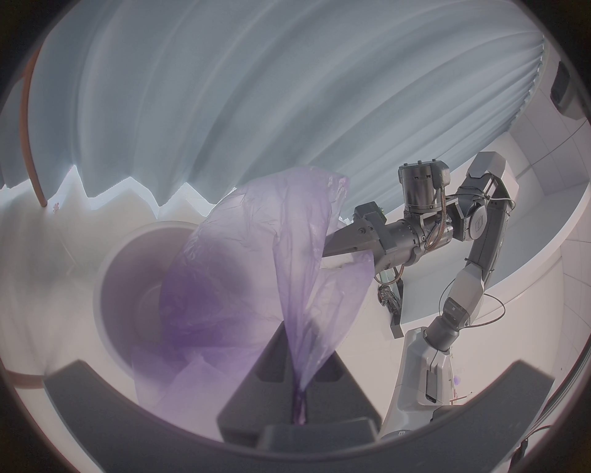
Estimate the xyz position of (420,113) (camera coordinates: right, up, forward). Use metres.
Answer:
(0.513, 0.512, 0.443)

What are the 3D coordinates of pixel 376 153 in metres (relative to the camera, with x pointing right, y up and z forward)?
(0.390, 0.404, 0.665)

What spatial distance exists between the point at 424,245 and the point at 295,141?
0.47 metres

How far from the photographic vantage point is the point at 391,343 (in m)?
1.01

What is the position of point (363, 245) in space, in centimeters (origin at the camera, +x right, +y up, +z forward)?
(7.0, -0.8, 15.7)

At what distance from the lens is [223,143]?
37.1cm

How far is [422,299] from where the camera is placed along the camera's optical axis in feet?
3.86

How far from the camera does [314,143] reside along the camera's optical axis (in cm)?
46.7

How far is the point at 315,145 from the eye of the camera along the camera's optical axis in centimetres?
47.0

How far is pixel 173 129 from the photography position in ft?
0.77

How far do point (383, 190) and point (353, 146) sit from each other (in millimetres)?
690

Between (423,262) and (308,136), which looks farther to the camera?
(423,262)

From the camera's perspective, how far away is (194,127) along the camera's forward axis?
26.3 cm

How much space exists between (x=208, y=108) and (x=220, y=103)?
0.154 feet

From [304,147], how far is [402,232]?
43.0 cm

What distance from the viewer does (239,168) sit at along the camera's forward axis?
0.42 meters

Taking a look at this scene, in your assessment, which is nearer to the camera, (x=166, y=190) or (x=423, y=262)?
(x=166, y=190)

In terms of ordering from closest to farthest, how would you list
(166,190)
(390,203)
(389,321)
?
(166,190)
(389,321)
(390,203)

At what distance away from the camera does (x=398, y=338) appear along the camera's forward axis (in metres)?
1.12

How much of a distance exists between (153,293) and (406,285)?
2322 millimetres

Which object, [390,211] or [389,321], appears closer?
[389,321]

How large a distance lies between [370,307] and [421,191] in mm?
1108

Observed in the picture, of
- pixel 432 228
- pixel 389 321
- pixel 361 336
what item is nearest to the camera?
pixel 432 228
